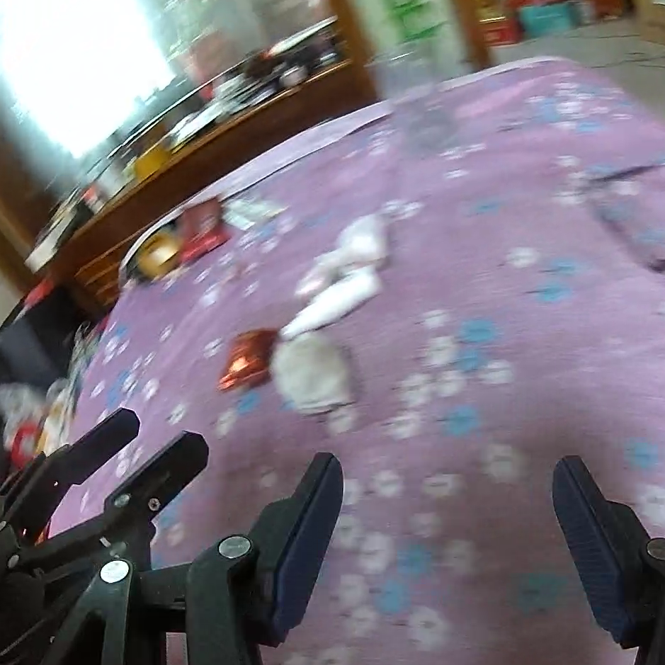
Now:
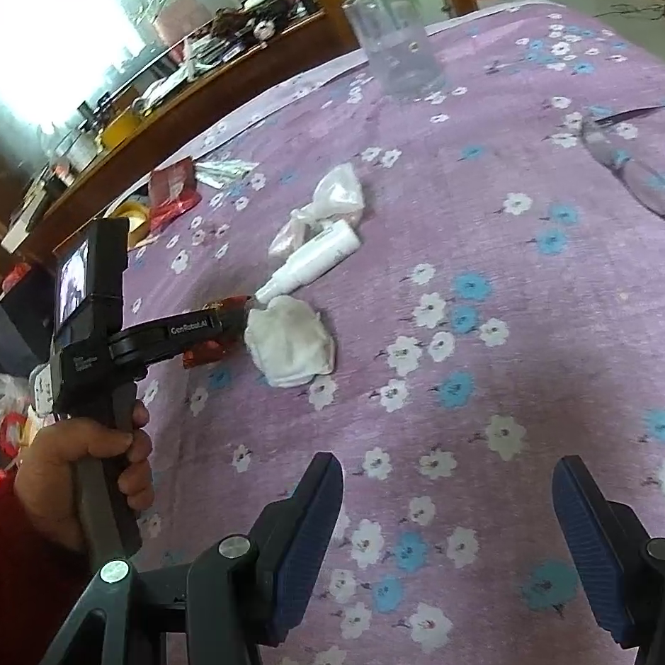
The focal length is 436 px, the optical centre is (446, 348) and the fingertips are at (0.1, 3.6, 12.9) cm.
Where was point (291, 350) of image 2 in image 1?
[314, 381]
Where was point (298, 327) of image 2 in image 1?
[321, 362]
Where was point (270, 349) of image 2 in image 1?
[294, 380]
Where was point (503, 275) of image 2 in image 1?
[507, 321]
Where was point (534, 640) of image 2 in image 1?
[524, 641]
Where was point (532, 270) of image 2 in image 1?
[534, 317]
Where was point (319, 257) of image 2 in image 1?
[342, 300]
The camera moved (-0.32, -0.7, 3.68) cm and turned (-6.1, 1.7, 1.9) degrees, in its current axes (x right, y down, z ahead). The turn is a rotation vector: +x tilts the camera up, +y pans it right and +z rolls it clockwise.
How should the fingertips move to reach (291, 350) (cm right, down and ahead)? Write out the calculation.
In image 1: (314, 381)
Lens distortion: too large to triangulate
Depth by eye ≈ 29.0 cm
Right of the camera ≈ -10.8 cm
Down from the camera ≈ 0.1 cm
Offset = (right, down, depth) - fingertips = (-10.8, 0.1, 29.0) - (0.1, 3.6, 12.9) = (-10.9, -3.5, 16.1) cm
Between the fingers? no
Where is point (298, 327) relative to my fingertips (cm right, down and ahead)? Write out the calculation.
In image 1: (321, 362)
Lens distortion: too large to triangulate
Depth by eye ≈ 29.7 cm
Right of the camera ≈ -10.5 cm
Down from the camera ≈ -1.5 cm
Offset = (right, down, depth) - fingertips = (-10.5, -1.5, 29.7) - (0.1, 3.6, 12.9) = (-10.6, -5.1, 16.8) cm
Between the fingers? no
